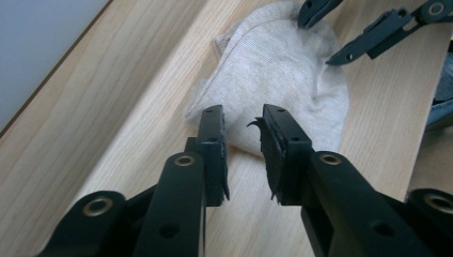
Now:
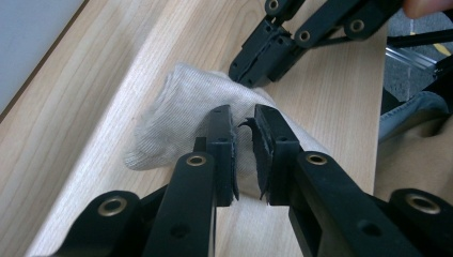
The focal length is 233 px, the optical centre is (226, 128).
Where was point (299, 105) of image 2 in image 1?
[355, 80]
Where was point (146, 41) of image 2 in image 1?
out of view
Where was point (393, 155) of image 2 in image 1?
[431, 148]
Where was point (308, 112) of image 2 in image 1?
[362, 89]
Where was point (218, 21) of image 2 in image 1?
out of view
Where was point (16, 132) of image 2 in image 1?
[90, 55]
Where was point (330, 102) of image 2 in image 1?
[385, 82]
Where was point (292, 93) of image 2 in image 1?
[350, 67]
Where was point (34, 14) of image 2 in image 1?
out of view
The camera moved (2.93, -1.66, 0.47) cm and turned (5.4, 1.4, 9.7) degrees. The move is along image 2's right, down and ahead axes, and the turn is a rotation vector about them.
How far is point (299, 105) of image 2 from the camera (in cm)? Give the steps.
Same point in image 1: (355, 80)
Lens distortion: small
Corrected for the turn = (355, 80) rotated by (-5.4, -1.4, -9.7) degrees = (338, 83)
Disparity in x = 338 - 299 = 39 px
Pixels from centre = 338 - 226 = 112 px
Depth = (focal length × move right - pixels from centre × move ahead) / disparity = (233 × 2.93 - 112 × 0.47) / 39 = (682.69 - 52.64) / 39 = 630.05 / 39 = 16.2 cm
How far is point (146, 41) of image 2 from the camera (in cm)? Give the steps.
Same point in image 1: out of view, so can't triangulate
Estimated depth ≈ 15.3 cm
